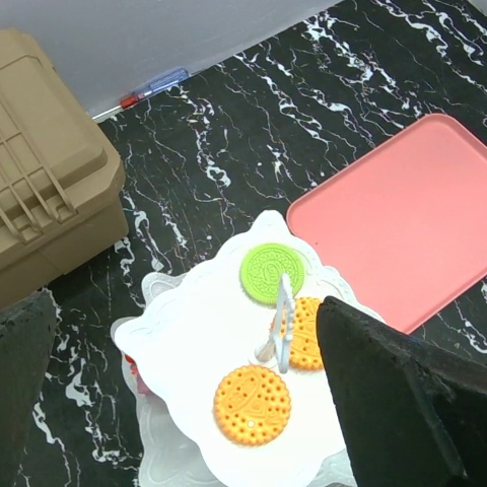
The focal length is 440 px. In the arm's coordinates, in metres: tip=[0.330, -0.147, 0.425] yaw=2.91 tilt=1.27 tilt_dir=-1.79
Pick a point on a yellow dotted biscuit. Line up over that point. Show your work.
Yellow dotted biscuit: at (251, 398)
Where the gripper would land: (194, 360)
Gap right in the image ≈ 0.035 m
Gap up in the image ≈ -0.024 m
Image right, in the arm's axes = (cos(yaw), sin(yaw)) = (cos(2.91), sin(2.91)) = (-0.973, 0.230)
Image up, in the arm's axes = (-sin(yaw), cos(yaw)) = (-0.230, -0.973)
Move = gap right × image right + gap up × image up = 0.035 × (-0.973, 0.230) + (-0.024) × (-0.230, -0.973) = (-0.029, 0.031) m
New position = tip + move = (0.330, -0.147) + (-0.029, 0.031) = (0.301, -0.116) m
Length of the move = √((-0.029)² + 0.031²) = 0.042 m
Lined up already (within 0.02 m)? 0.042 ≥ 0.02, so no
